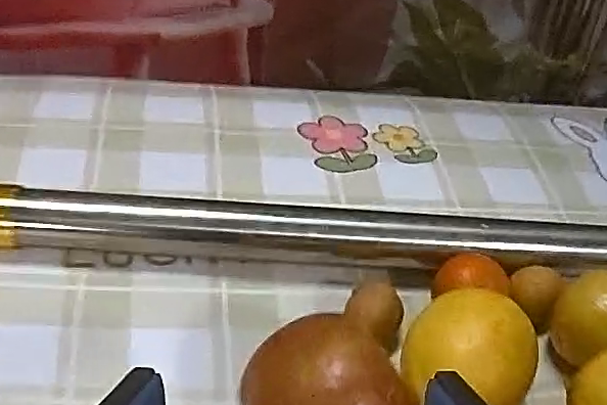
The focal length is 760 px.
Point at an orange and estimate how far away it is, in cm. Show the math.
Position in the image: (466, 269)
Endpoints: (435, 274), (507, 273)
Apparent span = sqrt((507 - 435)**2 + (274 - 273)**2) = 72 px
Actual span ~ 3.4 cm
Depth = focal length * actual span / apparent span = 760 * 3.4 / 72 = 35.9 cm
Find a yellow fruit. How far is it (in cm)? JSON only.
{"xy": [471, 333], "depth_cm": 28.5}
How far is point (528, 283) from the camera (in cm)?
34.9
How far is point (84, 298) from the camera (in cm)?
33.3
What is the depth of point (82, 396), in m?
0.29
